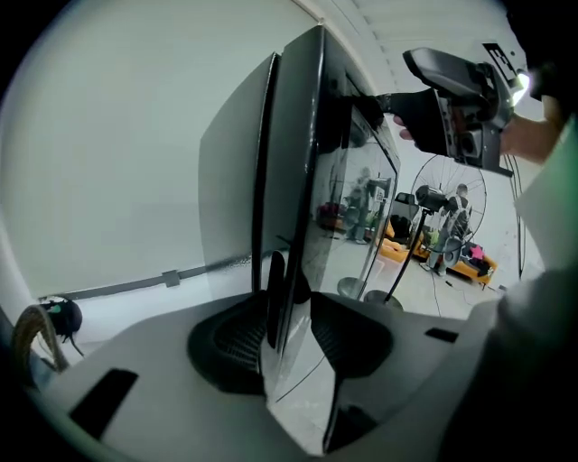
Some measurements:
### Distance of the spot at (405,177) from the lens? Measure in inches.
81.5

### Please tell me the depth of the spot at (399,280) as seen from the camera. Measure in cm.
93.9

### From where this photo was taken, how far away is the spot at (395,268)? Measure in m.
1.352

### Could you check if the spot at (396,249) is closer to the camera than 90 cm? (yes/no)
no

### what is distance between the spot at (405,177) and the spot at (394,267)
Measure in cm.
190.1

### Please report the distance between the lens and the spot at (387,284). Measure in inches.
51.6

